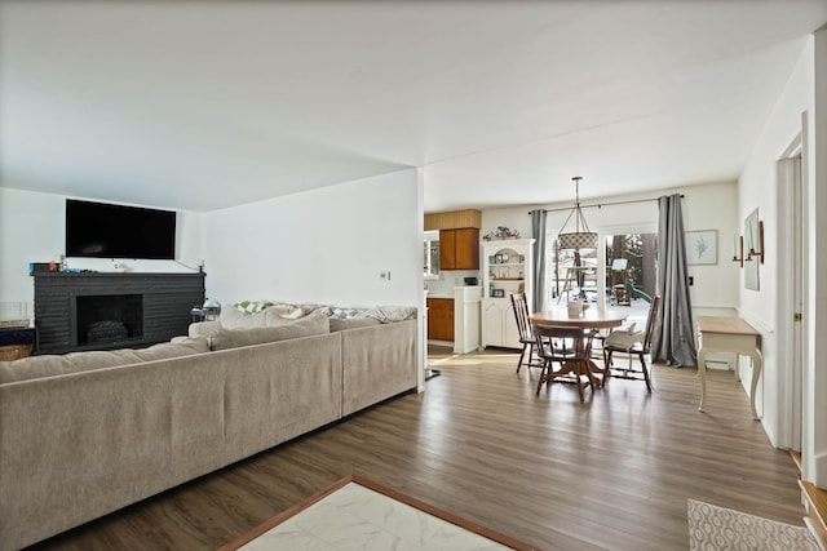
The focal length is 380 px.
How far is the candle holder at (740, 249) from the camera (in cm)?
444.3
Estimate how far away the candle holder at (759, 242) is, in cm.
328.9
